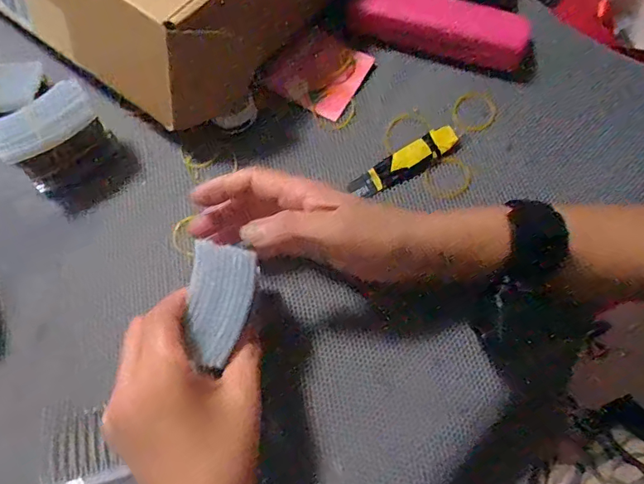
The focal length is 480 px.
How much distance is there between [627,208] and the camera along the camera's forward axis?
1.078 ft

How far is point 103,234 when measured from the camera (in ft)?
1.228

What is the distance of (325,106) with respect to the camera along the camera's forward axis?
39.4cm

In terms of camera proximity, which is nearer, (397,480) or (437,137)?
(397,480)

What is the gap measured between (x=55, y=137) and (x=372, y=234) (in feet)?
0.844

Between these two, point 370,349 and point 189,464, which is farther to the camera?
point 370,349

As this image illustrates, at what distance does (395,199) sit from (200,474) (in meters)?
0.228

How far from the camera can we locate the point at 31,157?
36.3 cm

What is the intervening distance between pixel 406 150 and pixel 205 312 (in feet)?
0.656

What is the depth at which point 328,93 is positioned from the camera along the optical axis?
1.300 ft

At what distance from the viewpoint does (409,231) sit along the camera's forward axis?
1.017 ft

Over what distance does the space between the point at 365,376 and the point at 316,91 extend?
229mm

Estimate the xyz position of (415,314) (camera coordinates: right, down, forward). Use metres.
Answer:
(0.064, 0.050, 0.327)

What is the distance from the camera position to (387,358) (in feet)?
1.103

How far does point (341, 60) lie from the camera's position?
40.3cm

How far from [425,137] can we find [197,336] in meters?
0.231

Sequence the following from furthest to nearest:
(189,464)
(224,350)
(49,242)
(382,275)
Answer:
1. (49,242)
2. (382,275)
3. (224,350)
4. (189,464)

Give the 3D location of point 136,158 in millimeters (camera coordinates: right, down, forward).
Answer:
(-145, -65, 381)

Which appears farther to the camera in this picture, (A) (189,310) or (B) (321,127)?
(B) (321,127)

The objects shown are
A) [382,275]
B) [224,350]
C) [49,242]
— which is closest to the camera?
[224,350]

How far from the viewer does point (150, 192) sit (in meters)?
0.381

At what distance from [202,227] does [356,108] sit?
17.0 centimetres

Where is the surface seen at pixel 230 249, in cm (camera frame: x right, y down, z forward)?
(-5.3, 0.5, 28.0)
